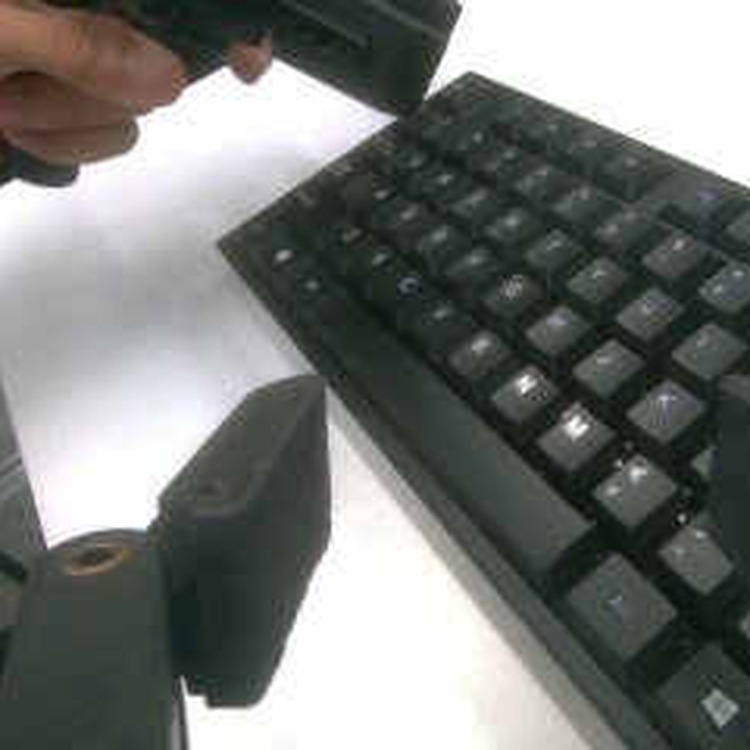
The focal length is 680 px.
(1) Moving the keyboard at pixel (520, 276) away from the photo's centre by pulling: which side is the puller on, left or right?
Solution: right
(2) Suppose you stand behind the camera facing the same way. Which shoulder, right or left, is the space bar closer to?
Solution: right
